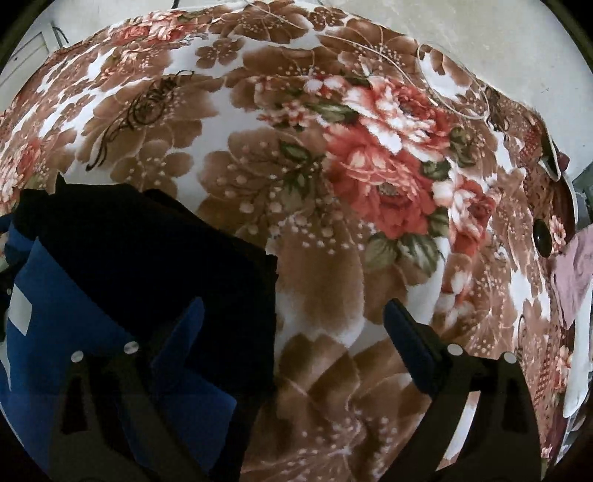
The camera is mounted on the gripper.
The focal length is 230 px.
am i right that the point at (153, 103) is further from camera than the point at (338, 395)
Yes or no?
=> Yes
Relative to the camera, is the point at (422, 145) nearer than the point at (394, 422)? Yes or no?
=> No
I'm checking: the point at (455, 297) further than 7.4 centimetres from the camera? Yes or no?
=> Yes
